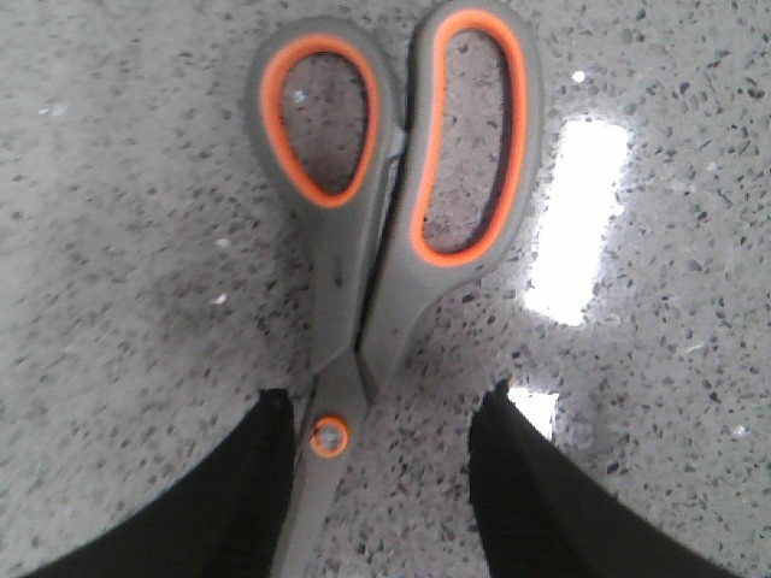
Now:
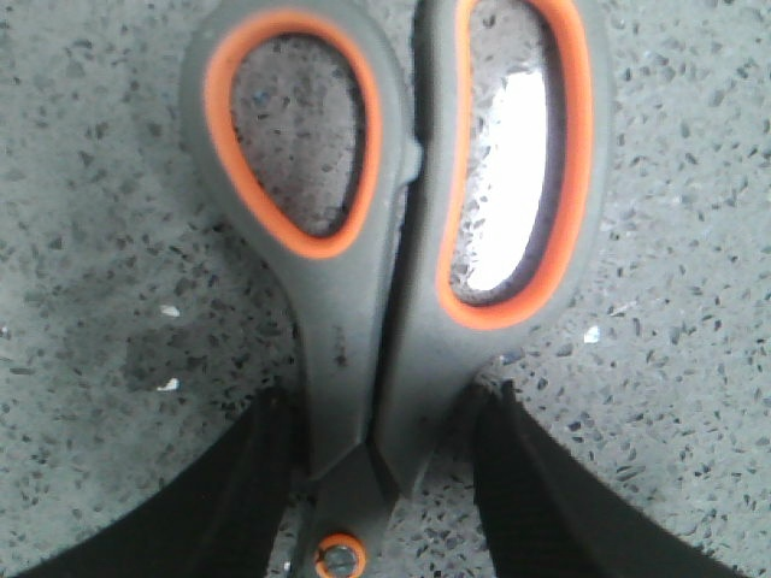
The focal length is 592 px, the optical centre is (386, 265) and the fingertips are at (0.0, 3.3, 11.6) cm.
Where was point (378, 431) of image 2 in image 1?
[362, 339]
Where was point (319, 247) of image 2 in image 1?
[330, 200]
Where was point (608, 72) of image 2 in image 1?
[541, 85]
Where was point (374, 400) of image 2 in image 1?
[361, 316]
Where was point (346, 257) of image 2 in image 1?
[347, 207]
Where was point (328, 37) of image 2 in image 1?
[347, 55]
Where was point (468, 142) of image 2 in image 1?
[441, 131]
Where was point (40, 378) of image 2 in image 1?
[131, 287]
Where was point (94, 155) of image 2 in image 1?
[184, 131]
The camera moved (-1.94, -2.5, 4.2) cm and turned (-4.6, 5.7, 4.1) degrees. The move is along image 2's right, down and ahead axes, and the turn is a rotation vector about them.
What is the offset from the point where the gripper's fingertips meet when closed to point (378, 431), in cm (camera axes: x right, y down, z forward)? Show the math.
Match in image 1: (362, 339)
Lens distortion: small
Corrected for the turn = (362, 339) rotated by (4.6, -5.7, -4.1) degrees = (307, 295)
Shift in y = 295 - 431 = -136 px
Pixels from centre = 295 - 265 = 30 px
Depth = (focal length × move down - pixels from centre × move ahead) / shift = (592 × (-2.5) - 30 × 4.2) / (-136) = (-1480 - 126) / (-136) = -1606 / (-136) = 11.8 cm
Right of the camera = (x - centre x) × depth / focal length = (378 - 386) × 11.8 / 592 = -0.2 cm
Down from the camera = (y - centre y) × depth / focal length = (431 - 265) × 11.8 / 592 = 3.3 cm
Offset = (right, down, depth) - fingertips = (-0.2, 3.3, 11.8) - (0.0, 3.3, 11.6) = (-0.2, 0.0, 0.2) cm
Would closing now pinch that exact spot? yes
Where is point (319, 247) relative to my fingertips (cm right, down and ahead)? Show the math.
Match in image 1: (330, 200)
Lens distortion: small
Corrected for the turn = (330, 200) rotated by (4.6, -5.7, -4.1) degrees = (262, 156)
Shift in y = 156 - 247 = -91 px
Pixels from centre = 156 - 265 = -109 px
Depth = (focal length × move down - pixels from centre × move ahead) / shift = (592 × (-2.5) - (-109) × 4.2) / (-91) = (-1480 - (-457.8)) / (-91) = -1022.2 / (-91) = 11.2 cm
Right of the camera = (x - centre x) × depth / focal length = (319 - 386) × 11.2 / 592 = -1.3 cm
Down from the camera = (y - centre y) × depth / focal length = (247 - 265) × 11.2 / 592 = -0.3 cm
Offset = (right, down, depth) - fingertips = (-1.3, -0.3, 11.2) - (0.0, 3.3, 11.6) = (-1.3, -3.6, -0.4) cm
Would closing now pinch that exact spot? no
